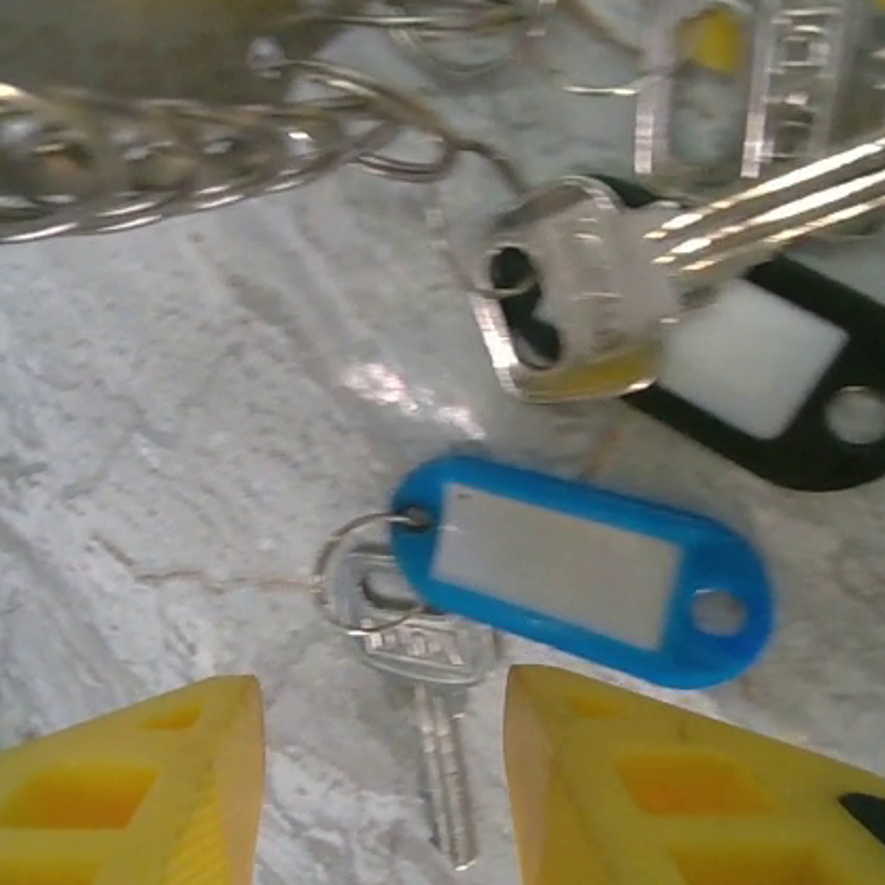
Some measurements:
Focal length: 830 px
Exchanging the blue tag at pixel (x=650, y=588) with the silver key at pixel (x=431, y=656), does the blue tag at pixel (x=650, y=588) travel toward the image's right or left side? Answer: left
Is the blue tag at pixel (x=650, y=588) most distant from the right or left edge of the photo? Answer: left
